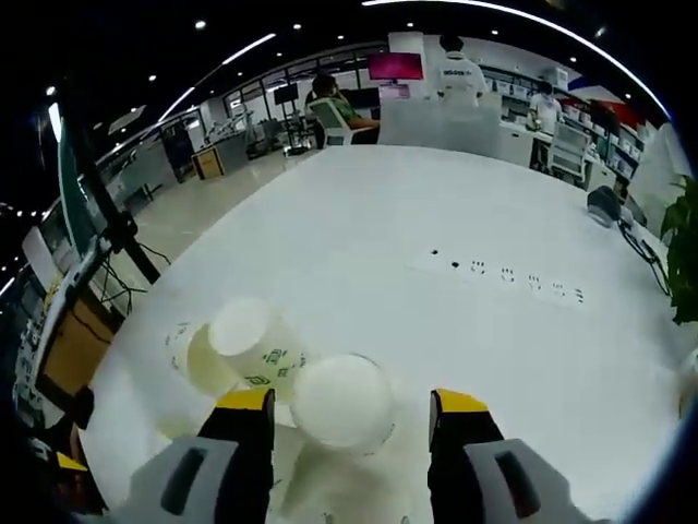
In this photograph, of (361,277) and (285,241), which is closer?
(361,277)

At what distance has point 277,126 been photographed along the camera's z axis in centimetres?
408.1

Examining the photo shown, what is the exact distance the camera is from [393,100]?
62.7 cm

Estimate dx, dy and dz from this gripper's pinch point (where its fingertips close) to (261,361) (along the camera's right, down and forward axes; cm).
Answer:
(-7.1, -0.1, 0.9)

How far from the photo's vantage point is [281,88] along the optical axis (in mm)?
2625

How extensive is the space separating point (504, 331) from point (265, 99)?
5.989 m

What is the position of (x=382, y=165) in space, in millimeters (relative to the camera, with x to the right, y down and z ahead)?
(86, -312, 567)

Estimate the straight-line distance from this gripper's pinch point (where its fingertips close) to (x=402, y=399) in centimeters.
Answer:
7.0

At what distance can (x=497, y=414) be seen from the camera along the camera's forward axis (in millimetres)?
141

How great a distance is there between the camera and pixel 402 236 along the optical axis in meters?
0.323

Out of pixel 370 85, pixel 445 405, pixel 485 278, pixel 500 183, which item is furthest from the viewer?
pixel 370 85

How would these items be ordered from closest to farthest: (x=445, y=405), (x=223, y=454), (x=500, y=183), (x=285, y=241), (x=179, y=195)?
(x=223, y=454), (x=445, y=405), (x=285, y=241), (x=500, y=183), (x=179, y=195)

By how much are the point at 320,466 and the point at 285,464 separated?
0.030 meters

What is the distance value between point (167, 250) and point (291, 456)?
2.777 m

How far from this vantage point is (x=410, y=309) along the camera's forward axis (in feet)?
0.766

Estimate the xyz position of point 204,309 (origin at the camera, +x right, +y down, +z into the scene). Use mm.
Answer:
(-206, 42, 274)

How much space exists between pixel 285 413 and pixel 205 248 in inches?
14.59

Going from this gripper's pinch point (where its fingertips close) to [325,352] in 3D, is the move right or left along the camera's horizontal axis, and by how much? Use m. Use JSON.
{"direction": "left", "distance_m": 0.036}

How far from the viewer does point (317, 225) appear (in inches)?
14.75

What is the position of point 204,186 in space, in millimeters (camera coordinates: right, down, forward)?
(-2827, -1804, 3495)

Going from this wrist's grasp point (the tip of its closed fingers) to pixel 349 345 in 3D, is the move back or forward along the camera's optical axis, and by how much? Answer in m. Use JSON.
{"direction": "forward", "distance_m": 0.086}

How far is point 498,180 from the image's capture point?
0.458 metres

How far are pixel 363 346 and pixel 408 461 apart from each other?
0.115 metres

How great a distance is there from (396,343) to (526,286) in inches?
7.34

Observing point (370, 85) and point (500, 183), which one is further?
point (370, 85)

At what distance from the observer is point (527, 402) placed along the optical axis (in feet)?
0.453

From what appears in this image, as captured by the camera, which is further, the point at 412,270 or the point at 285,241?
the point at 285,241
